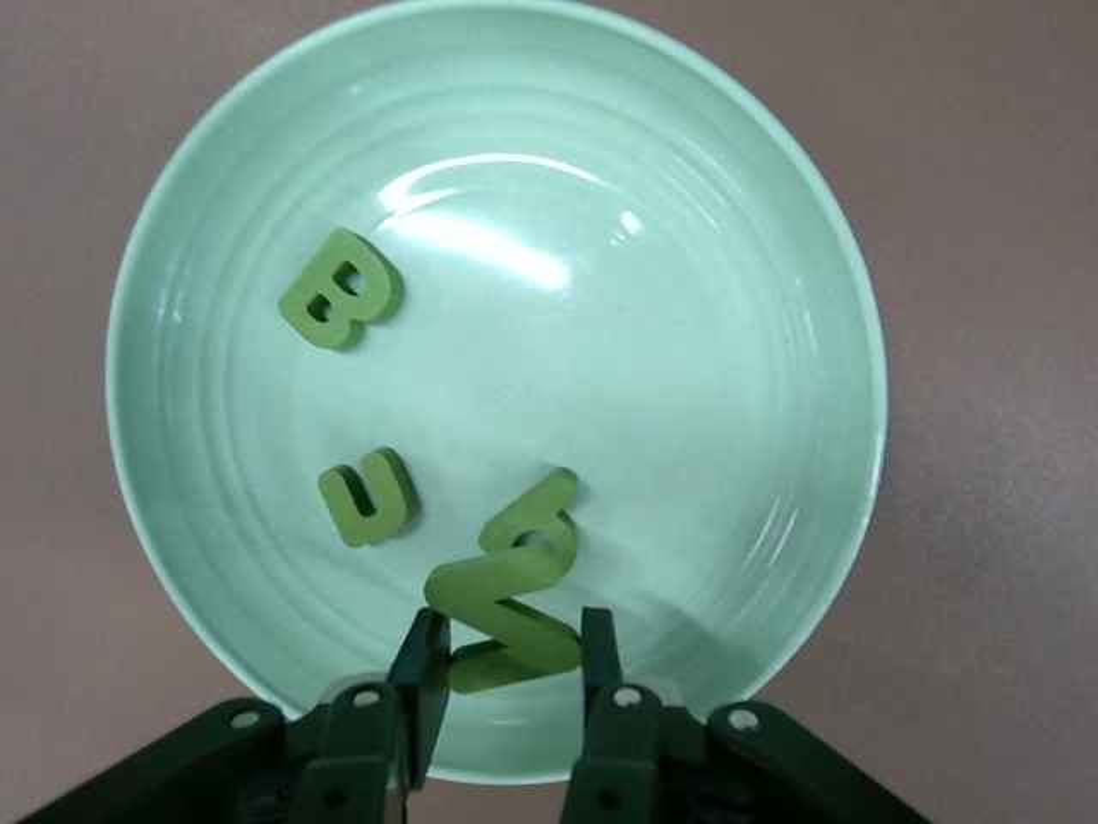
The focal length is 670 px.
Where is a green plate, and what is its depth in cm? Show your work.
Position in the image: (639, 309)
Endpoints: (108, 357), (882, 357)
Span in the image = 882 - 108 = 774 px
Actual span ~ 19.4 cm
Distance from the camera = focal length * actual span / span in the image = 670 * 19.4 / 774 = 16.8 cm
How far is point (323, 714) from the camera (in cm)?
12.0
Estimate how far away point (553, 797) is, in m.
0.207
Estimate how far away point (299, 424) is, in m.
0.195
